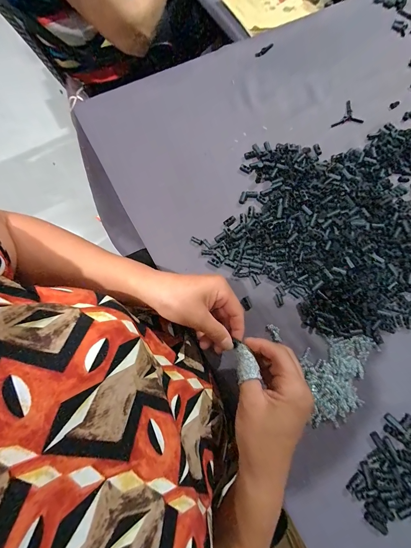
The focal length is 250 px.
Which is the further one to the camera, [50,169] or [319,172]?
[50,169]

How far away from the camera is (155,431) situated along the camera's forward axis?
20.1 centimetres

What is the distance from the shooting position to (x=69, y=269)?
0.932ft

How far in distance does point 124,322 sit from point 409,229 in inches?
16.54

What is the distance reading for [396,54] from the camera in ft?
1.613

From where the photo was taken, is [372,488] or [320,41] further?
[320,41]

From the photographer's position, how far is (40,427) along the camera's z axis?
6.08 inches

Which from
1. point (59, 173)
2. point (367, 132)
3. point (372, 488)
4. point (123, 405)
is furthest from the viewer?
point (59, 173)

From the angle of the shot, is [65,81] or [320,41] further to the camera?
[65,81]

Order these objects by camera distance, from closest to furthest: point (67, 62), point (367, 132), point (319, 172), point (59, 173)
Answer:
point (319, 172) → point (367, 132) → point (67, 62) → point (59, 173)

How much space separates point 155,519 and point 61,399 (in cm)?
10.5

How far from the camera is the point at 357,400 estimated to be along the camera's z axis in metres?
0.317

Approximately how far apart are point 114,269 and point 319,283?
0.272 meters

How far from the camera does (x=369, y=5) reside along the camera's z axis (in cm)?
54.4

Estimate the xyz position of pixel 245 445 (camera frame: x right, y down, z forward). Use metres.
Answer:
(0.037, 0.157, 0.225)

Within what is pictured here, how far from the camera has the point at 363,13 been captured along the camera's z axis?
527 mm

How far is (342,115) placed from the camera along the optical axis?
446 mm

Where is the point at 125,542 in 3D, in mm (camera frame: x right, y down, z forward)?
(-51, 170, 156)

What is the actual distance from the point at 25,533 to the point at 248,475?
167mm

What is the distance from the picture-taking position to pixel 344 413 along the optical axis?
31.4cm

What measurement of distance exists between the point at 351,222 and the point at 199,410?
1.075ft

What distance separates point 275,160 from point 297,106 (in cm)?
13.2

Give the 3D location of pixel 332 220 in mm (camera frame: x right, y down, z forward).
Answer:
(185, -78, 357)
